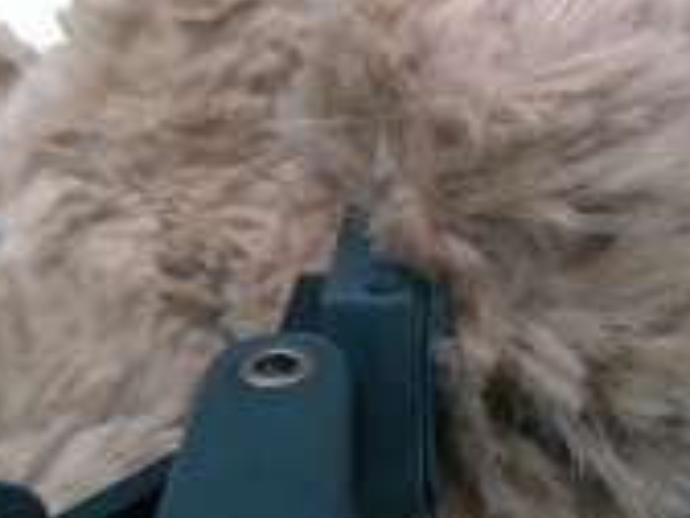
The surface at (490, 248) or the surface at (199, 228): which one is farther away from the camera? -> the surface at (199, 228)
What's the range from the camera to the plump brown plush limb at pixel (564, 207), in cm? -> about 8.0 cm
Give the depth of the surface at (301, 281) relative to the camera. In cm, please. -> about 9.5 cm
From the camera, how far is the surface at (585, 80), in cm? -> about 8.2 cm
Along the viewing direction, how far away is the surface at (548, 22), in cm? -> about 8.6 cm
